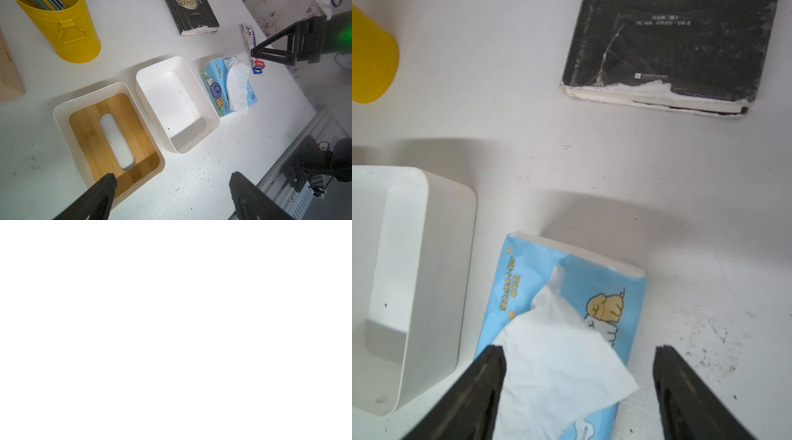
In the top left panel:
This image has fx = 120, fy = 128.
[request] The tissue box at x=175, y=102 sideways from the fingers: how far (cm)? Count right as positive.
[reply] 0.4
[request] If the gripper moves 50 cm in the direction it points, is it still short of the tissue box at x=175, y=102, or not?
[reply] No
